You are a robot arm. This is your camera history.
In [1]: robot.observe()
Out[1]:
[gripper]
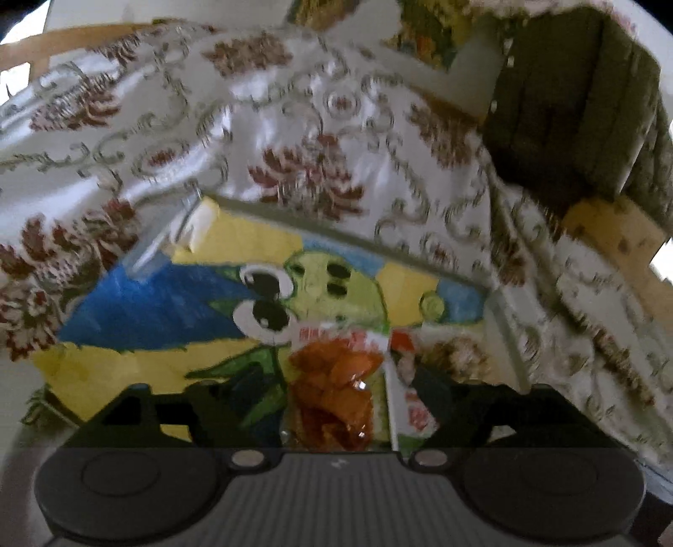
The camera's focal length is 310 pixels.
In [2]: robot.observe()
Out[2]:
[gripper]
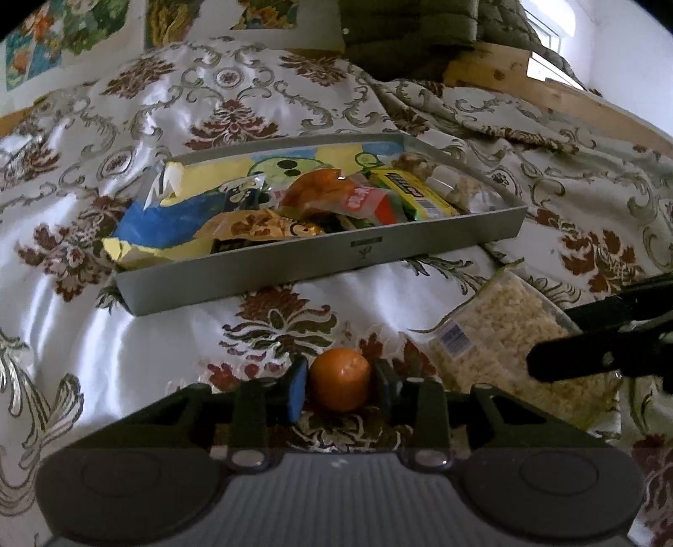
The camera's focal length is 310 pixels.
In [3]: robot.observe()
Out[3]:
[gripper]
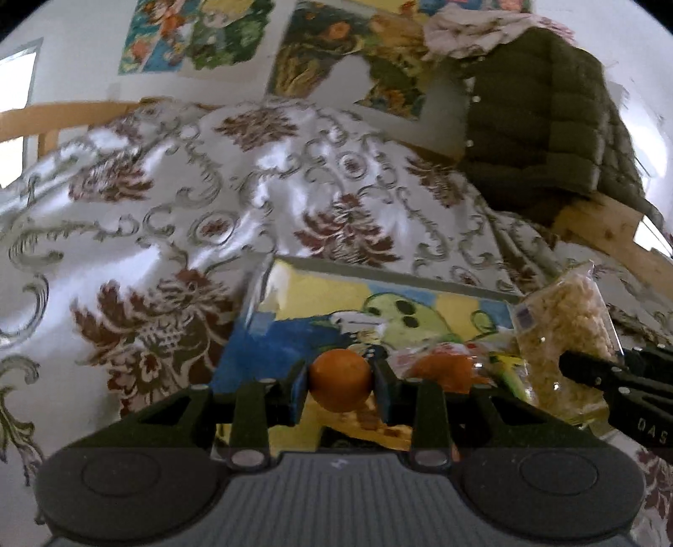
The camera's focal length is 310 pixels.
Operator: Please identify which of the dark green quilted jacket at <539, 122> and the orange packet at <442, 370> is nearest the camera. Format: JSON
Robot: {"answer": "orange packet"}
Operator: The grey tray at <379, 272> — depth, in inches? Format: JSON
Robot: {"answer_in": 14.7}
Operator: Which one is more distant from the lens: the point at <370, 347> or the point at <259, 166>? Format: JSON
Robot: {"answer": "point at <259, 166>"}
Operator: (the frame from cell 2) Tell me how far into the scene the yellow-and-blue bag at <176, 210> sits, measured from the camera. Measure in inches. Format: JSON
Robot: {"answer_in": 11.3}
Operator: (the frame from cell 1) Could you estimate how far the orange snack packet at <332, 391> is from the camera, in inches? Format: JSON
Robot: {"answer_in": 6.9}
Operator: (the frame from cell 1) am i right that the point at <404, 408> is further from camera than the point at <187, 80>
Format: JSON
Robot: {"answer": false}
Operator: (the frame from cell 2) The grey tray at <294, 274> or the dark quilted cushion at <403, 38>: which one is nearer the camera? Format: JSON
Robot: {"answer": "grey tray"}
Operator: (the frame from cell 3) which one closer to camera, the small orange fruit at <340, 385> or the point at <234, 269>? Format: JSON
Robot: {"answer": "small orange fruit at <340, 385>"}
